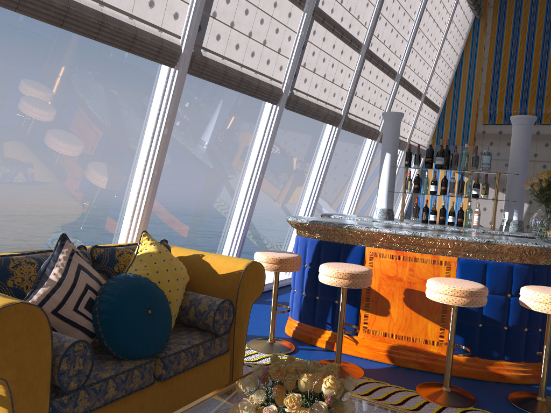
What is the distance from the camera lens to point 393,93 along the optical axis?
24.3ft

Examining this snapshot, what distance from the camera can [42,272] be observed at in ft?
7.30

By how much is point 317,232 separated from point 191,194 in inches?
842

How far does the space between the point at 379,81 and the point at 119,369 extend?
5757 mm

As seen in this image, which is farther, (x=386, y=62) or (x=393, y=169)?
(x=386, y=62)

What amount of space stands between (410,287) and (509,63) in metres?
7.31

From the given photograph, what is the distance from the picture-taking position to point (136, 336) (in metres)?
2.30

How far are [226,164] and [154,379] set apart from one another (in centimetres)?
2350

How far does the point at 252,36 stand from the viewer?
4241 millimetres

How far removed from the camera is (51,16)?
107 inches

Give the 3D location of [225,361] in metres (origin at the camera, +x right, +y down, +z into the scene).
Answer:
(-0.36, 0.90, 2.87)

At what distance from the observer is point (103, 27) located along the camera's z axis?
2.98 m

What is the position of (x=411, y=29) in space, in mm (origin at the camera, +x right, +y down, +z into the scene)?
(1913, -2760, 7244)

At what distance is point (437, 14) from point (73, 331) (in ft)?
25.2

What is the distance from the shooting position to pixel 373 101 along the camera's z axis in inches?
273

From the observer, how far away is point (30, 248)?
21.4m

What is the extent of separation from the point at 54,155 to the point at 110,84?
4.24m

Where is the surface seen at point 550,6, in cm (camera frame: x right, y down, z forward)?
(492, -382, 886)

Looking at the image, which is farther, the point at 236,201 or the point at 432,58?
the point at 236,201

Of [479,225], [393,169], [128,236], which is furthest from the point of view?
[393,169]

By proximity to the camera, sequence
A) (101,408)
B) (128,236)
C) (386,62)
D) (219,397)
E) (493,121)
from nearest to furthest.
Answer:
(101,408), (219,397), (128,236), (386,62), (493,121)

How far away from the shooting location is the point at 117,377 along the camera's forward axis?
2165 millimetres

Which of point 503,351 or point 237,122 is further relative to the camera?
point 237,122
